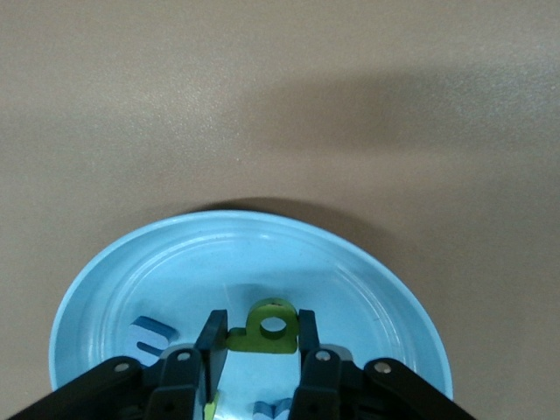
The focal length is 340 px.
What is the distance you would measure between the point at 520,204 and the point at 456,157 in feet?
0.12

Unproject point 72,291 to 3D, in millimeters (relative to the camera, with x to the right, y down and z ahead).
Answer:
(-98, 36, 157)

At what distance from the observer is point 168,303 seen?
0.18m

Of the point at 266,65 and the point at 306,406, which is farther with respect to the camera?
the point at 266,65

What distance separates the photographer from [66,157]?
16.7cm

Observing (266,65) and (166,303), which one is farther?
(166,303)

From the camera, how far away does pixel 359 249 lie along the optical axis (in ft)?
0.45

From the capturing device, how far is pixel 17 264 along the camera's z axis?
18.7 cm

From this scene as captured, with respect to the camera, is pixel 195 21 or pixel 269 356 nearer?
pixel 195 21

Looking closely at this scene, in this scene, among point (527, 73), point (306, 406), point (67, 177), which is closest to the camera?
point (306, 406)

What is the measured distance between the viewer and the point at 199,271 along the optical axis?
17.1 cm

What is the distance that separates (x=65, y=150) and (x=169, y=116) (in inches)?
2.25

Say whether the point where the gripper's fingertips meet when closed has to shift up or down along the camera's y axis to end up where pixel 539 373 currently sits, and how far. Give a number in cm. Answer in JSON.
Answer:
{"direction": "down", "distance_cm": 2.2}

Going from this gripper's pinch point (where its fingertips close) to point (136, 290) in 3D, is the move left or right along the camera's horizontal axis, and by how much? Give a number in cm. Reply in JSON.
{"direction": "left", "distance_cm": 6.6}

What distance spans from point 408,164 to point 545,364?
0.13m

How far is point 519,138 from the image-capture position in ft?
0.48

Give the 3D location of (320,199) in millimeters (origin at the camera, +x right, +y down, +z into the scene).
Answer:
(18, -7, 162)

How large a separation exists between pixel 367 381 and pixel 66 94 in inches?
6.97

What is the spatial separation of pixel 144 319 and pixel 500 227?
185 mm

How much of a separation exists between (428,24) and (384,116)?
0.131 ft

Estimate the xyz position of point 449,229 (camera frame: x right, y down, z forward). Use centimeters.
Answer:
(7.9, 0.8, 16.1)

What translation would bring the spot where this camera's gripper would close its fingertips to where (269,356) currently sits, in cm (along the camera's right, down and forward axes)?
(0.3, 1.5, 1.9)

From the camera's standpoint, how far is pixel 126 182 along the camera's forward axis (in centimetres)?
16.8

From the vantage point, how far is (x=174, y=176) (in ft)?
0.54

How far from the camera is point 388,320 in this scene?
0.533 ft

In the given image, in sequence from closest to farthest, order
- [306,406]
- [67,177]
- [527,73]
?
1. [306,406]
2. [527,73]
3. [67,177]

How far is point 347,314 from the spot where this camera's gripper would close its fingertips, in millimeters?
45
